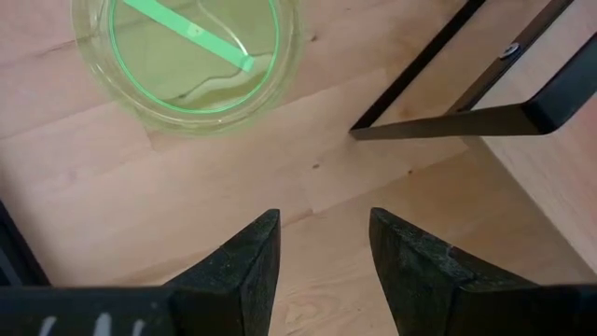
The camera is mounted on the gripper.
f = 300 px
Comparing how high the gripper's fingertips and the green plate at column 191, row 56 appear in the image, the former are lower.
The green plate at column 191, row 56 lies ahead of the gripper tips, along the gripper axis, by 146 mm.
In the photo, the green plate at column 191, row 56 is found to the left of the gripper.
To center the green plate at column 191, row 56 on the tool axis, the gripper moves 93 mm left and 59 mm up.
